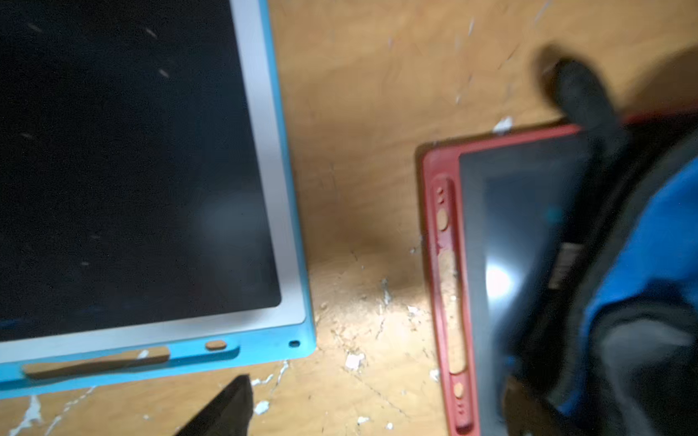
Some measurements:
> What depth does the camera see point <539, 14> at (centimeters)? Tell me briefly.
The range from the camera to point <539, 14> is 10.1cm.
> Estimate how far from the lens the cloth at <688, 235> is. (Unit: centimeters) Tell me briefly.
The cloth at <688, 235> is at a depth of 11.2cm.
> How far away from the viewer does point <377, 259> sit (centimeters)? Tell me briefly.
The camera sees point <377, 259> at a depth of 11.9cm.
